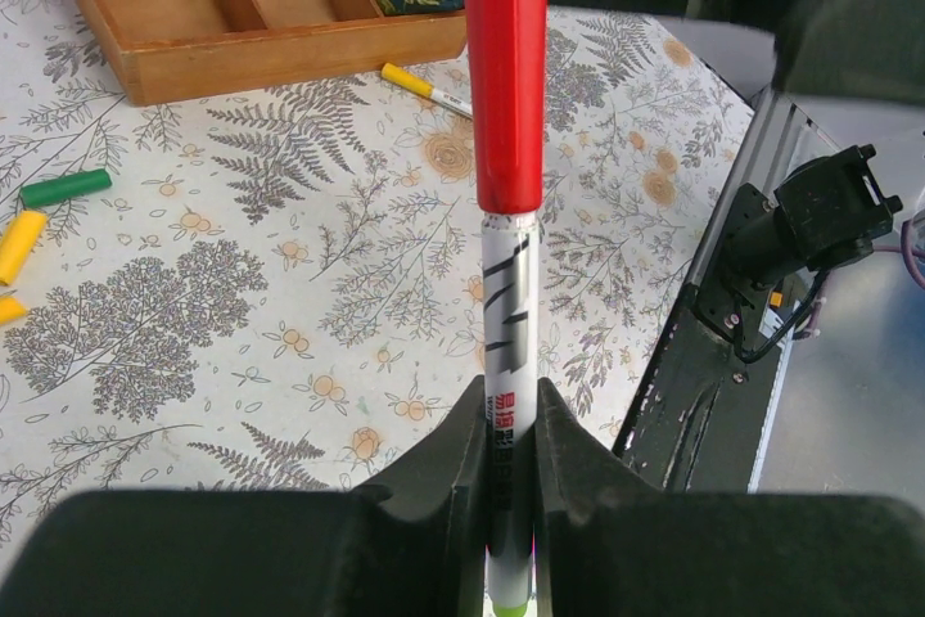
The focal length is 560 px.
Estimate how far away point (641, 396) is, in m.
0.453
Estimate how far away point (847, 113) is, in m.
0.717
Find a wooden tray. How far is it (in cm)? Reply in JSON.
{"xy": [188, 48], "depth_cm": 33.1}
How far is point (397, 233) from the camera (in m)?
0.405
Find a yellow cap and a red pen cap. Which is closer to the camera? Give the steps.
Yellow cap: at (13, 247), depth ~ 28.9 cm
Red pen cap: at (509, 76), depth ~ 7.8 cm
Comparison: 7.8 < 28.9
Answer: red pen cap
